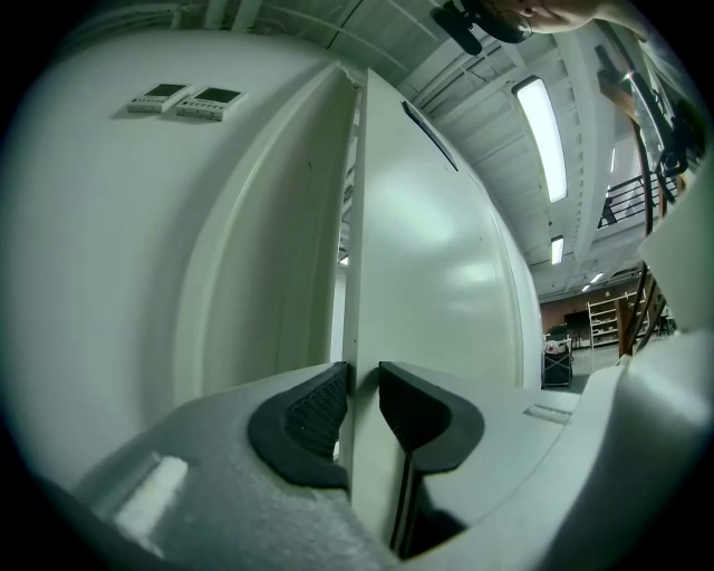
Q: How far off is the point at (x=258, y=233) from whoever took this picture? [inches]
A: 5.1 in
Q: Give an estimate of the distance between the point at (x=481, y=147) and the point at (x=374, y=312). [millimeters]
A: 1708 mm
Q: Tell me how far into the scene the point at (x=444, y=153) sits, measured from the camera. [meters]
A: 0.406 m
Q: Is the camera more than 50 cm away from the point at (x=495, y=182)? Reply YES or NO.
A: YES
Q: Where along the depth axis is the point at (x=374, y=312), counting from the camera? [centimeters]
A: 12.1 cm
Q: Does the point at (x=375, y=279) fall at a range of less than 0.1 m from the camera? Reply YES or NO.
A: NO
